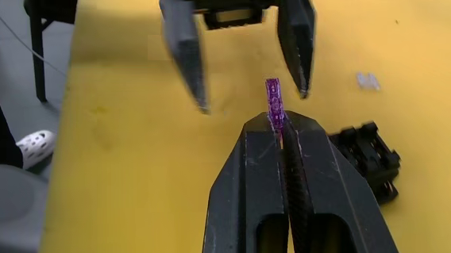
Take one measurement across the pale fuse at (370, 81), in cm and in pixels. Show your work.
True size ≈ 2.0 cm
Endpoints: (357, 80), (379, 82)
Apparent size = sqrt((379 - 357)^2 + (82 - 80)^2) = 22 px
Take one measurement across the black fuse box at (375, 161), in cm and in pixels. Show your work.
True size ≈ 4.6 cm
Endpoints: (349, 127), (394, 185)
Apparent size = sqrt((394 - 349)^2 + (185 - 127)^2) = 73 px
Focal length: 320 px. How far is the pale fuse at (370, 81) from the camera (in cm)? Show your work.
Distance from the camera = focal length * true size / apparent size = 320 * 2.0 / 22 = 29.1 cm
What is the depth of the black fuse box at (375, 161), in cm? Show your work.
Distance from the camera = focal length * true size / apparent size = 320 * 4.6 / 73 = 20.2 cm
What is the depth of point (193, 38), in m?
0.147
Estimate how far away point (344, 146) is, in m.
0.199
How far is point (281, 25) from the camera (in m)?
0.176
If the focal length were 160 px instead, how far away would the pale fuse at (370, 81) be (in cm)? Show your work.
Distance from the camera = focal length * true size / apparent size = 160 * 2.0 / 22 = 14.5 cm
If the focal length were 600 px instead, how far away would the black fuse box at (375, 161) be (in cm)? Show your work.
Distance from the camera = focal length * true size / apparent size = 600 * 4.6 / 73 = 37.8 cm
